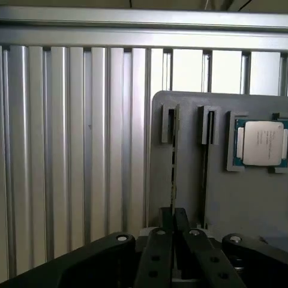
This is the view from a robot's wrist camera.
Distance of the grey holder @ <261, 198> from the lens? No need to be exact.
9 inches
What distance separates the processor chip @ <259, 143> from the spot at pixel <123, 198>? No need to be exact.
6 inches
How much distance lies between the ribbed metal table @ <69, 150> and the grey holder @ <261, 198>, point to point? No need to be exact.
8 inches
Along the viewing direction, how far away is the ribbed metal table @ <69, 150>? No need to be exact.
10 inches
